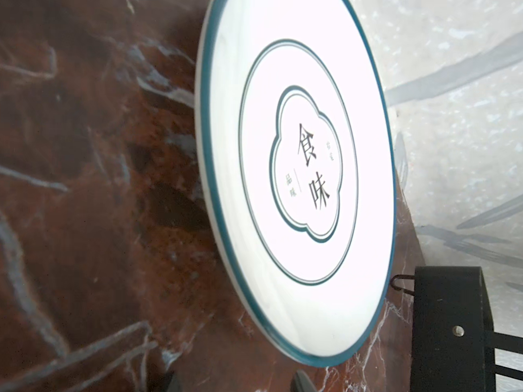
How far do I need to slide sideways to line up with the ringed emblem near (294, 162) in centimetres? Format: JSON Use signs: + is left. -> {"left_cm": -3.1}
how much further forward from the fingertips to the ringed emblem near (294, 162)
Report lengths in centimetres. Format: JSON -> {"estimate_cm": 9.3}
